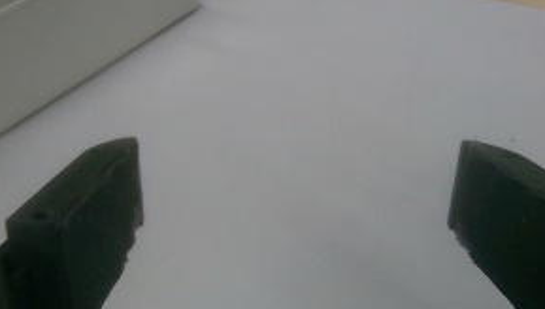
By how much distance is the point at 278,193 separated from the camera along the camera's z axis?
0.849 ft

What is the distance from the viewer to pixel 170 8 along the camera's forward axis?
1.381 ft

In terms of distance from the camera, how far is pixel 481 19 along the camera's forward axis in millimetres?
336

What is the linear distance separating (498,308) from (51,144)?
33.1 cm

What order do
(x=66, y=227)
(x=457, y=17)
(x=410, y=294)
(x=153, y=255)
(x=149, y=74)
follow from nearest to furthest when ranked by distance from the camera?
1. (x=66, y=227)
2. (x=410, y=294)
3. (x=153, y=255)
4. (x=457, y=17)
5. (x=149, y=74)

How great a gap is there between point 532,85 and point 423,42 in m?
0.09

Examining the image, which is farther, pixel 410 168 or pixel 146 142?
pixel 146 142

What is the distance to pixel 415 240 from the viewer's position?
22.1 cm

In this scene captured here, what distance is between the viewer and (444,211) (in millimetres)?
229

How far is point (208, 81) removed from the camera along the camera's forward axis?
1.147ft

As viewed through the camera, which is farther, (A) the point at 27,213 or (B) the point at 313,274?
(B) the point at 313,274

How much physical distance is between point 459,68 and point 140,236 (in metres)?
0.25

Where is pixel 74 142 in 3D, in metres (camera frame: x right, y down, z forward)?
(-0.164, -0.010, 0.332)

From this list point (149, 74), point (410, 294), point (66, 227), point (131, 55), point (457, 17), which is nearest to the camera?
point (66, 227)

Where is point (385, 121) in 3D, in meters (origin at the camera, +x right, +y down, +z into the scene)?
(0.077, -0.023, 0.282)

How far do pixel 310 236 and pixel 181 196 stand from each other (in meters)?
0.09

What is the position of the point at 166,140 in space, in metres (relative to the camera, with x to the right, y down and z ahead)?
(-0.081, -0.011, 0.311)

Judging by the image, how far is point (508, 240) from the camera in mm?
82

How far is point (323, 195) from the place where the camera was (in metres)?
0.25

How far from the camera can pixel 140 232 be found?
25.8 cm

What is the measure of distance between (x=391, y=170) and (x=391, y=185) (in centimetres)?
1.2

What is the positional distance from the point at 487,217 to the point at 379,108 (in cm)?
21.1

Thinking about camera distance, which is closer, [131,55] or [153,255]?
[153,255]
